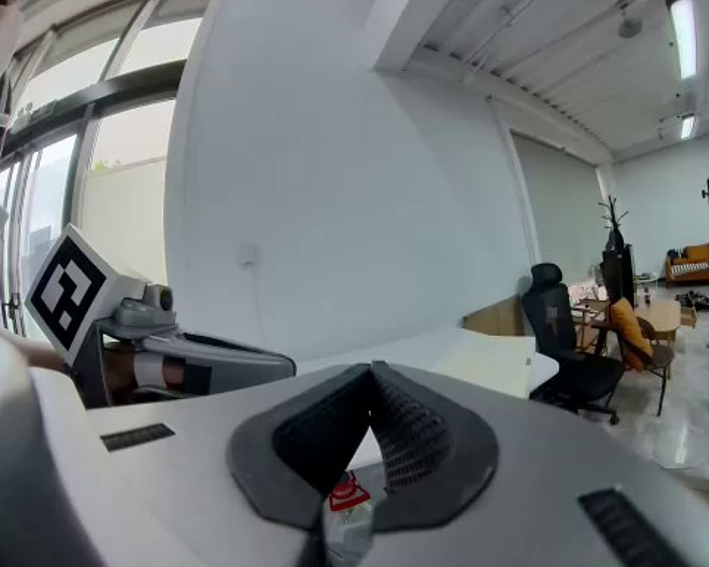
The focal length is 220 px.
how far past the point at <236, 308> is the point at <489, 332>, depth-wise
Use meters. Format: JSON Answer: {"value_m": 0.351}
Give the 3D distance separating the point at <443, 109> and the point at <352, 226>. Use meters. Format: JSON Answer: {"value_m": 1.142}
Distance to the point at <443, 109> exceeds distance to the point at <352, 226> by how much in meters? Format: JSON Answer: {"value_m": 0.163}
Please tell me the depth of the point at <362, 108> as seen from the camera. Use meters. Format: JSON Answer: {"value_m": 1.038}
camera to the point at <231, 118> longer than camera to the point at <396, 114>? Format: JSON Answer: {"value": false}
